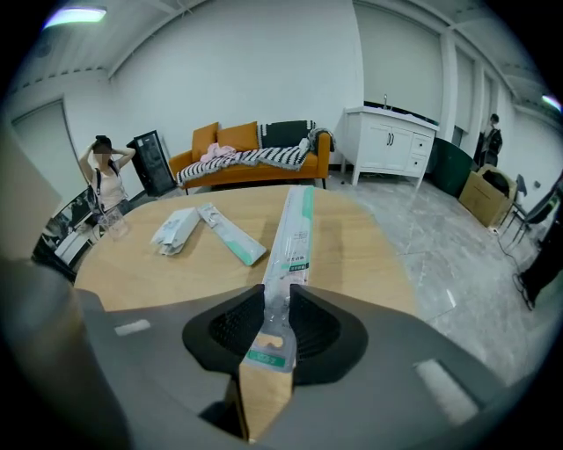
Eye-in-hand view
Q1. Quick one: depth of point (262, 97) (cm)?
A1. 123.5cm.

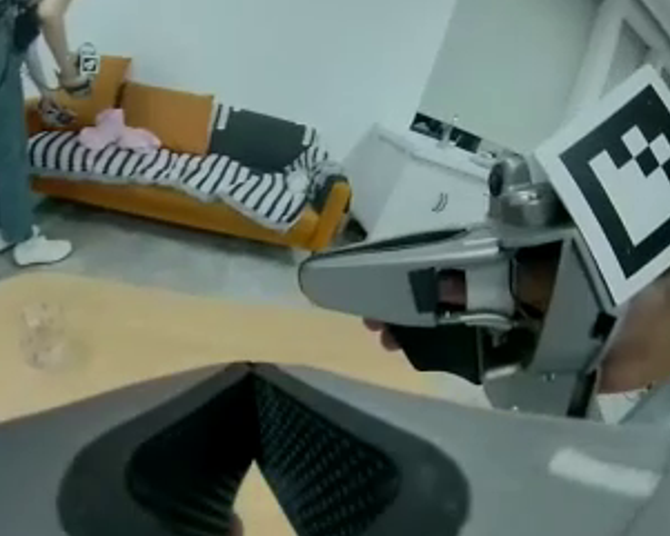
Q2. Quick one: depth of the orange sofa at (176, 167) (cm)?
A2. 137.7cm.

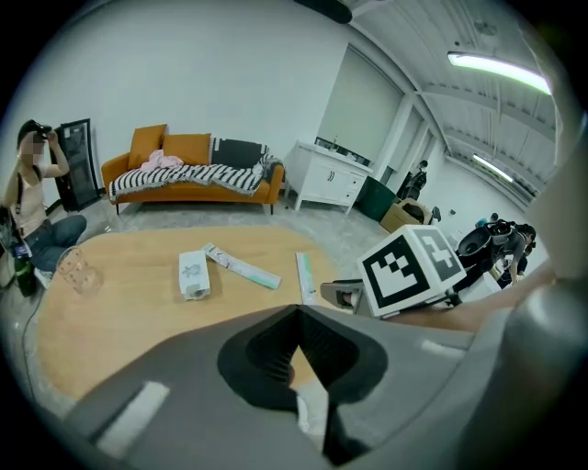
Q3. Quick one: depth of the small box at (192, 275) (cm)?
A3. 25.7cm.

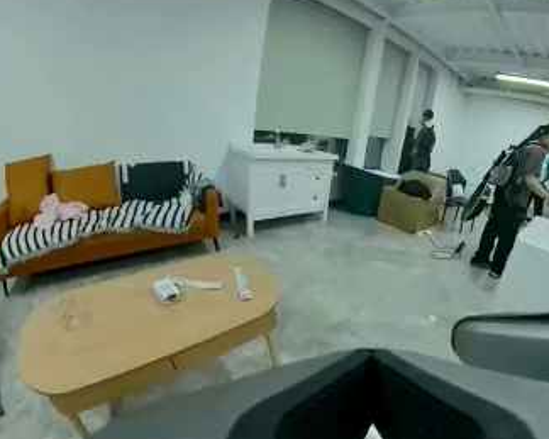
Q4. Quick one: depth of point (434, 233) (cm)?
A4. 272.6cm.

